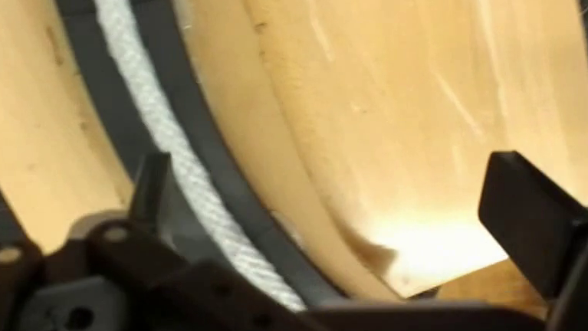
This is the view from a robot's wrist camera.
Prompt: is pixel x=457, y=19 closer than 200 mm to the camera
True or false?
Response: false

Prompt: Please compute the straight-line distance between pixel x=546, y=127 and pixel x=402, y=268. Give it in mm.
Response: Approximately 161 mm.

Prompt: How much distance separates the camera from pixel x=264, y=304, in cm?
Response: Estimated at 8.7 cm.

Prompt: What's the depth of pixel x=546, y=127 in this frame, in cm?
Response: 46.9 cm or so.

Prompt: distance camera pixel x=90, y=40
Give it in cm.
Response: I'd say 33.5 cm.

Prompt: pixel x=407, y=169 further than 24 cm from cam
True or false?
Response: true

